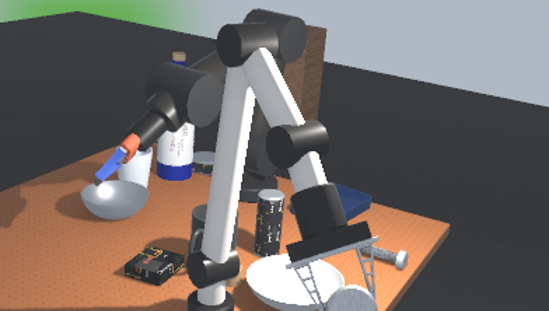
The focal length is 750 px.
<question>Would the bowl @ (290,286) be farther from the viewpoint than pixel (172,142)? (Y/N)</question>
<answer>N</answer>
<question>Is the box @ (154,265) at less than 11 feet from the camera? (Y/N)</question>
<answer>Y</answer>
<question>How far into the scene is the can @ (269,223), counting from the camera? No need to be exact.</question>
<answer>About 5 feet</answer>
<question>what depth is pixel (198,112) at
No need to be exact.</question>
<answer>About 5 feet</answer>
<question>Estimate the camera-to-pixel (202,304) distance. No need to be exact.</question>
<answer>About 4 feet</answer>
